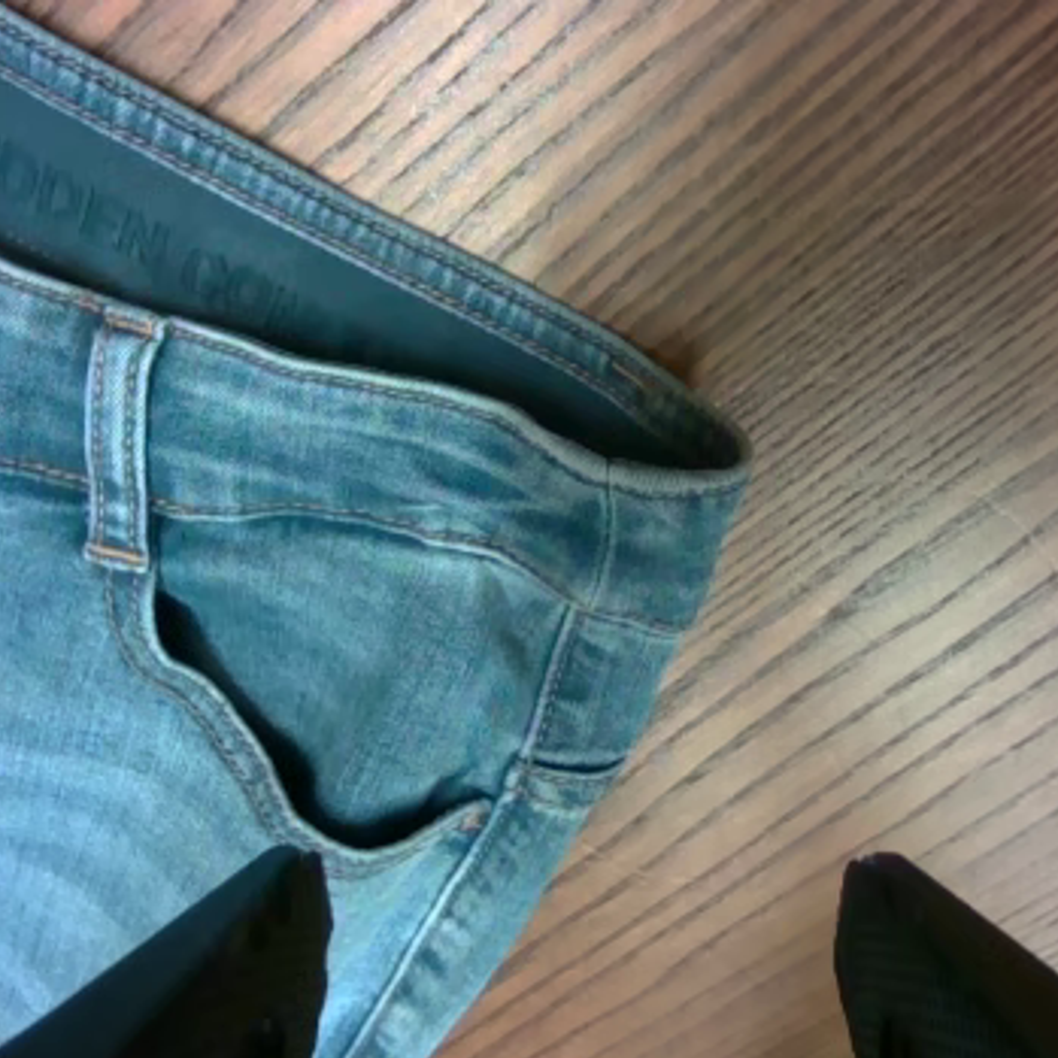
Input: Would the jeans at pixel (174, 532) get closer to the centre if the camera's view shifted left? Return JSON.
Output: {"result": "yes"}
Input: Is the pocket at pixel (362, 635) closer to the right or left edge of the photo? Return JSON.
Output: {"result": "left"}
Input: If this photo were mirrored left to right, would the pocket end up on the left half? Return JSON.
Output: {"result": "no"}
